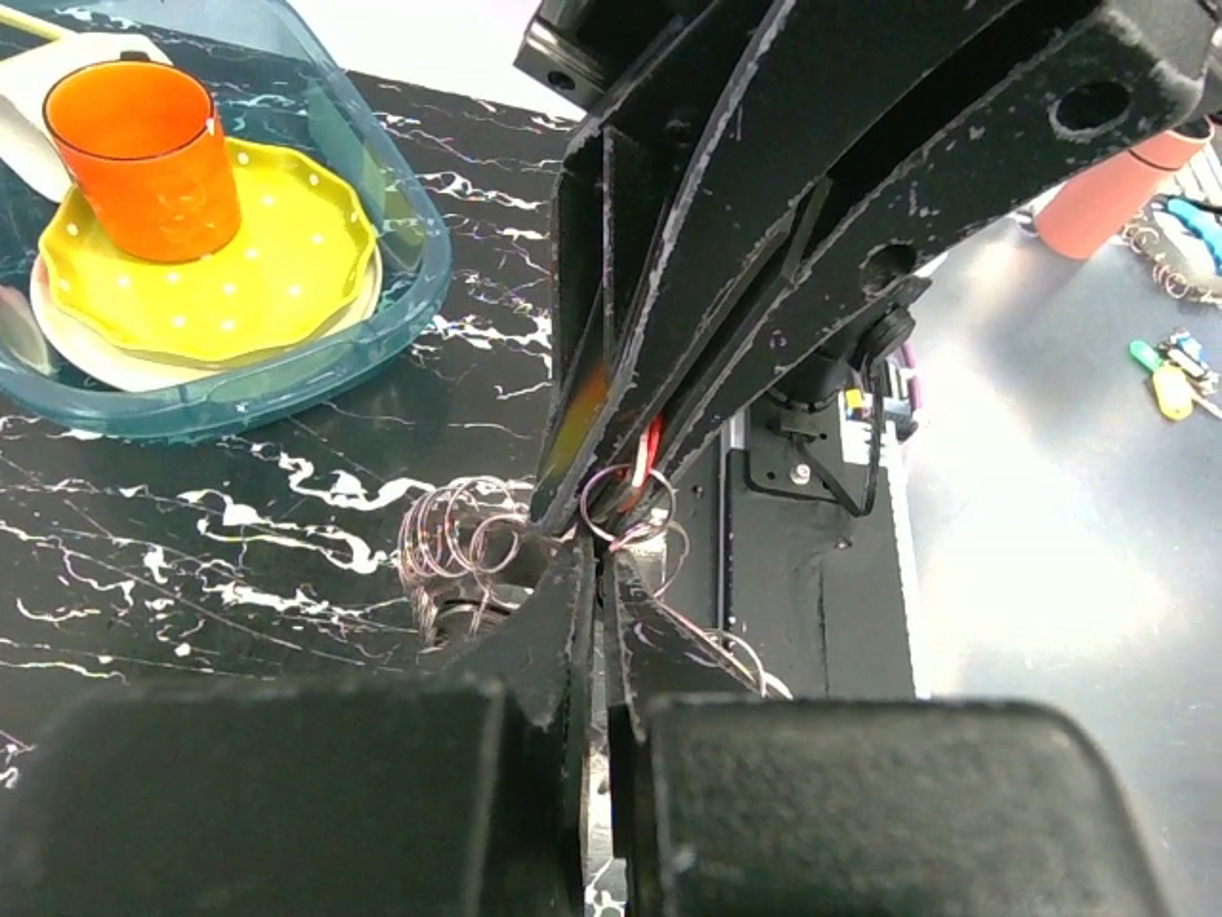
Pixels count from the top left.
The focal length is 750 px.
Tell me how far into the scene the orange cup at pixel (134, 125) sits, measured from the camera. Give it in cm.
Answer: 45.0 cm
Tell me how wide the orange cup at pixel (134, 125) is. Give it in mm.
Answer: 85 mm
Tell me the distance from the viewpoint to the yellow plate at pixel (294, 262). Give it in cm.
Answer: 49.8 cm
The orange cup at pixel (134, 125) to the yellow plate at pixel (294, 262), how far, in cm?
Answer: 11.7 cm
